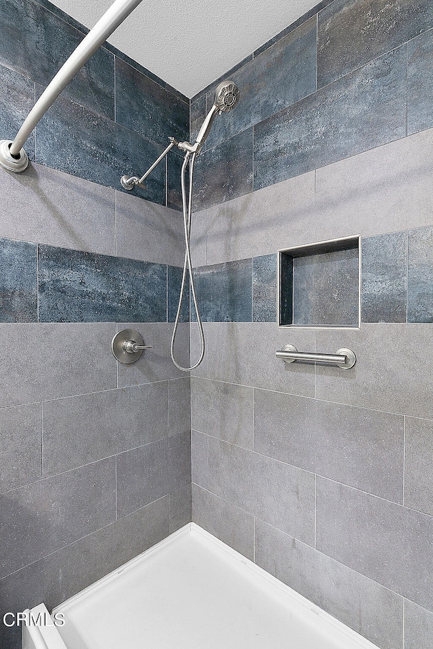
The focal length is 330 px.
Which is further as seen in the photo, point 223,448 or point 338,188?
point 223,448

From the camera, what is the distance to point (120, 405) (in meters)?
1.44

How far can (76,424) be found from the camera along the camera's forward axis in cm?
129

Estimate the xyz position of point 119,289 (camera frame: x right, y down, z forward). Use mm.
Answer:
(-425, -156, 1425)

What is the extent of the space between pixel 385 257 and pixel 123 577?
166cm

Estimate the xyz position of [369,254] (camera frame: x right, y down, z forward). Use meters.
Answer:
(0.51, -0.24, 1.09)

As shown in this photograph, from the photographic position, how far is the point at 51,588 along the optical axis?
1.22 meters

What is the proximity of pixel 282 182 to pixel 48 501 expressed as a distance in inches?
60.5

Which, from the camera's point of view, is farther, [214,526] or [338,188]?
[214,526]

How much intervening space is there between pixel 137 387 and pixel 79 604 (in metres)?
0.86

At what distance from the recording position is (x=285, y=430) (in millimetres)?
1330

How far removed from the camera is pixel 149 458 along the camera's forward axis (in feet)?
5.08

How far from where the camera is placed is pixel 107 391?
4.55ft

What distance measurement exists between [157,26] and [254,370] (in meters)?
1.46

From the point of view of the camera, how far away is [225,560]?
154 centimetres

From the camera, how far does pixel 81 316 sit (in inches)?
51.4

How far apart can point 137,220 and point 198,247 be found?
1.14 feet

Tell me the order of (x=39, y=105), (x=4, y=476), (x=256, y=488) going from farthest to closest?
(x=256, y=488)
(x=4, y=476)
(x=39, y=105)

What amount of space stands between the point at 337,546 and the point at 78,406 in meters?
1.11

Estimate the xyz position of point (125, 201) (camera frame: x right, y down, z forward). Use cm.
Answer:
(-40, -55, 144)

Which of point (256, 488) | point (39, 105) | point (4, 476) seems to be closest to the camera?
point (39, 105)

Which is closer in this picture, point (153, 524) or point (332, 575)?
point (332, 575)

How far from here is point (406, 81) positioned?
3.30 feet
